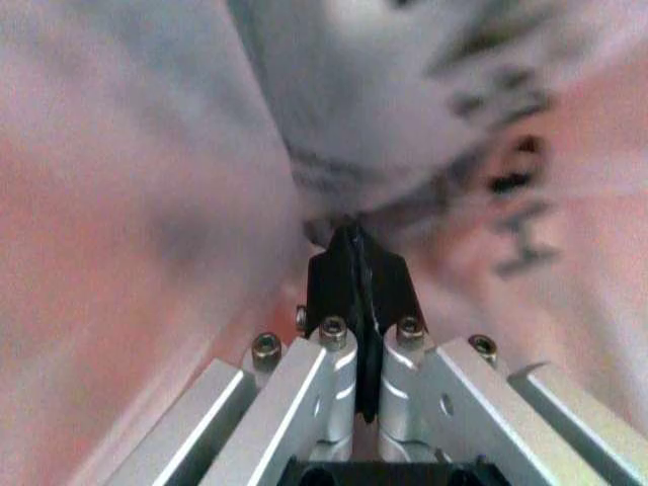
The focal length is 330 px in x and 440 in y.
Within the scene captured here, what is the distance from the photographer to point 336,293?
105 mm

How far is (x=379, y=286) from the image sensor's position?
10.3 cm

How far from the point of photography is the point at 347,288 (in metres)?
0.10

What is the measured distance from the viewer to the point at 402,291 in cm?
10.5
